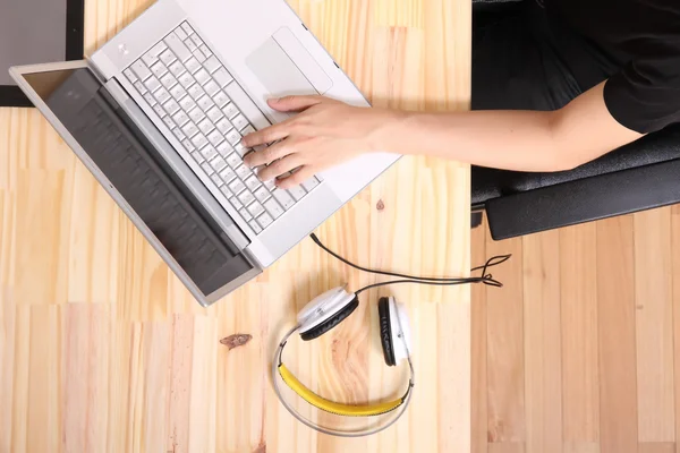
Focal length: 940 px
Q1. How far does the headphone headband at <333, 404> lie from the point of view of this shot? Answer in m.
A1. 1.25 meters

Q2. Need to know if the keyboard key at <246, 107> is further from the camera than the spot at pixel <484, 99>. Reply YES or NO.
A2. NO

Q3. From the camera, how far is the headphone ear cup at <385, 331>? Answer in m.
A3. 1.23 meters

